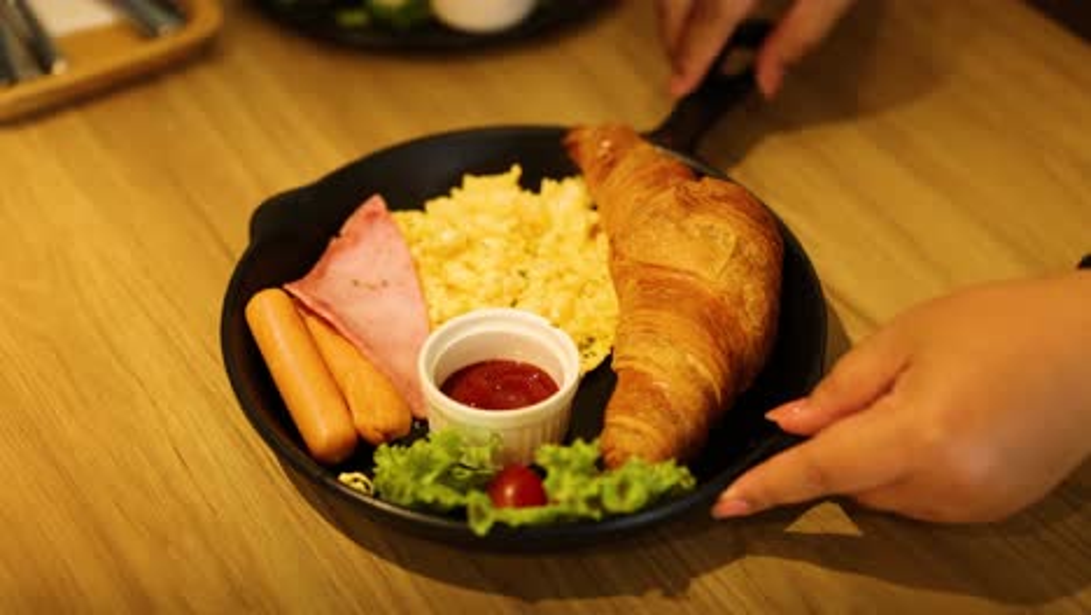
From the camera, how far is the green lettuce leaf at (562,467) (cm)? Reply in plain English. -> It's 66.1 centimeters away.
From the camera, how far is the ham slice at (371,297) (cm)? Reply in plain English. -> It's 77.3 centimeters away.
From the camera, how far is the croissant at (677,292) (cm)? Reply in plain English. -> It's 73.7 centimeters away.
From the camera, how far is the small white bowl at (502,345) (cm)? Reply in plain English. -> It's 74.2 centimeters away.
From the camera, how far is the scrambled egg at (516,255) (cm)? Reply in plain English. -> It's 79.6 centimeters away.
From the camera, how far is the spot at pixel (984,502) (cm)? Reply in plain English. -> It's 65.3 centimeters away.
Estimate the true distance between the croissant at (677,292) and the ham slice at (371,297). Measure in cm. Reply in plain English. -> About 13.4 centimeters.
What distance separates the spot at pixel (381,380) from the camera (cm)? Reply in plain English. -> It's 74.0 centimeters away.
